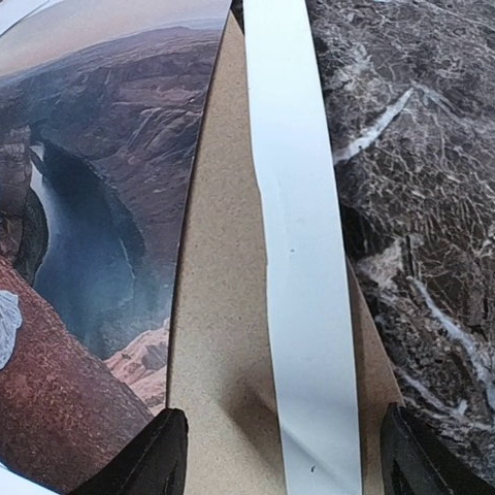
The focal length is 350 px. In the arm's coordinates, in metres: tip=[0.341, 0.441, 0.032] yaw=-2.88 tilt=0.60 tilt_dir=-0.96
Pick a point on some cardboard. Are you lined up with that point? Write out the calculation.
Cardboard: pixel (222, 384)
Spot straight below the gripper: (292, 414)
Error right in the picture ≈ -0.024 m
Error up in the picture ≈ 0.008 m
Picture right, in the arm's axes = (cos(yaw), sin(yaw)) = (cos(-2.88), sin(-2.88)) = (-0.966, -0.259)
Picture up, in the arm's axes = (-sin(yaw), cos(yaw)) = (0.259, -0.966)
Move = error right × picture right + error up × picture up = -0.024 × (-0.966, -0.259) + 0.008 × (0.259, -0.966) = (0.025, -0.002) m
Goal = tip + move = (0.341, 0.441) + (0.025, -0.002) = (0.366, 0.439) m
Length of the move = √(0.025² + (-0.002)²) = 0.025 m
Lined up (within 0.02 m)? 0.025 ≥ 0.02, so no
